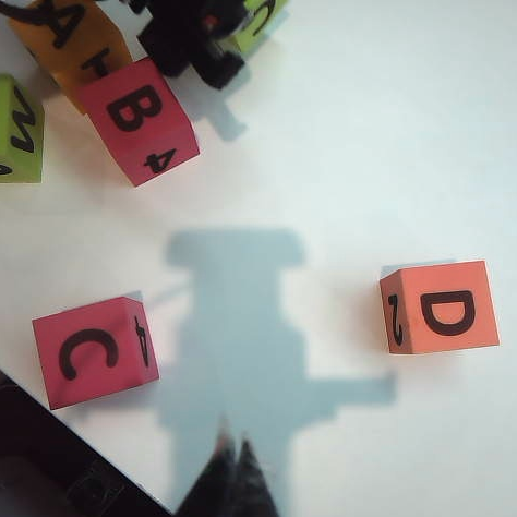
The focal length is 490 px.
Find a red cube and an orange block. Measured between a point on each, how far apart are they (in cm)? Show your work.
Red cube: at (141, 122), depth ≈ 30.0 cm
Orange block: at (436, 305), depth ≈ 28.9 cm
Gap in the image plane ≈ 20.7 cm
Depth gap = 30.0 - 28.9 = 1.1 cm
Total distance = √(gap in the image plane² + depth gap²) = √(20.7² + 1.1²) = 20.7 cm
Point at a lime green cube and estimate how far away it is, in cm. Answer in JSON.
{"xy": [255, 32], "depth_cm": 35.4}
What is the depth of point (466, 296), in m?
0.29
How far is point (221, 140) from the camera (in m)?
0.35
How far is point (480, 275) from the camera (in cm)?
29.3
